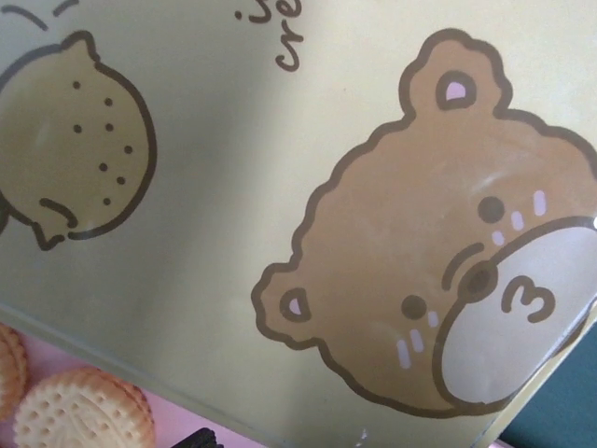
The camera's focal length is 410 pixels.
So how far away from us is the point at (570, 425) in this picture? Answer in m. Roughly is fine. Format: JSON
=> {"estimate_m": 0.14}
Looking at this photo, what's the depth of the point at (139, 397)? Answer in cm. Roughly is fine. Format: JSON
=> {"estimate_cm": 14}
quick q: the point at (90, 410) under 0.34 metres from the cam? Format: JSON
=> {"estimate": true}
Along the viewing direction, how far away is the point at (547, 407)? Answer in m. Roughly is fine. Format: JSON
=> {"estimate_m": 0.14}
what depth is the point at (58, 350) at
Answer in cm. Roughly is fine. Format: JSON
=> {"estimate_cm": 15}
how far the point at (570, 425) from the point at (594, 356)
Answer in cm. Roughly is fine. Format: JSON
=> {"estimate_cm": 3}
